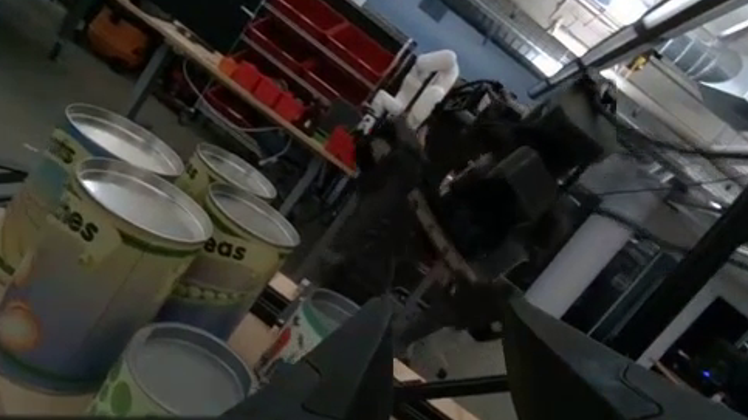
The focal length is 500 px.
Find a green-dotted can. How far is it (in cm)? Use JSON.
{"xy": [180, 375], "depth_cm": 22.6}
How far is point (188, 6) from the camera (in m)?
3.39
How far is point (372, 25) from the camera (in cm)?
368.4
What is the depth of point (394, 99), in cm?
259.6
